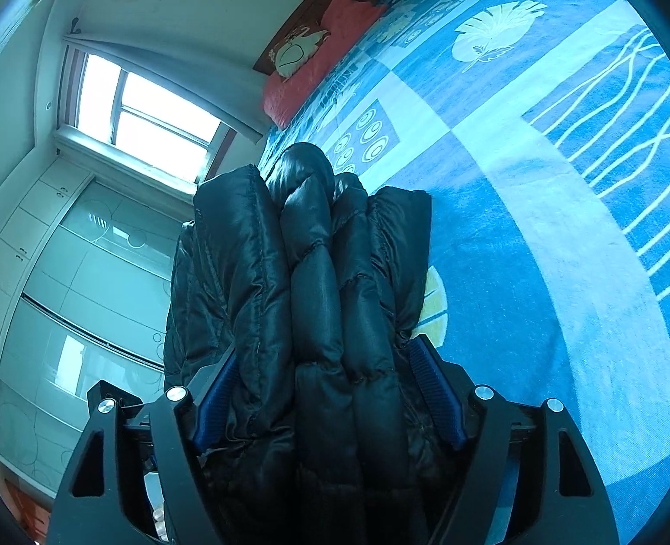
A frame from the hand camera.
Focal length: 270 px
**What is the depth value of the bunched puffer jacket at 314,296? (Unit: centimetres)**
10.3

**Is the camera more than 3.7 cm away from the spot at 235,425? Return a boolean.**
true

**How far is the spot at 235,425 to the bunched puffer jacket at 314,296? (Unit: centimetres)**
6.1

